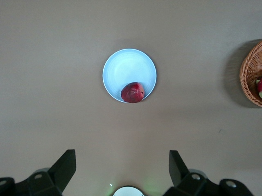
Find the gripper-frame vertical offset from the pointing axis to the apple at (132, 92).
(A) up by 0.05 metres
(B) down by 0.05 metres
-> A
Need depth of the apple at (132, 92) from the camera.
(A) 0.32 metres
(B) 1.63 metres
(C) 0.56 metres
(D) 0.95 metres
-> C
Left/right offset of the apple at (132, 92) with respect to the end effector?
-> right by 0.01 metres
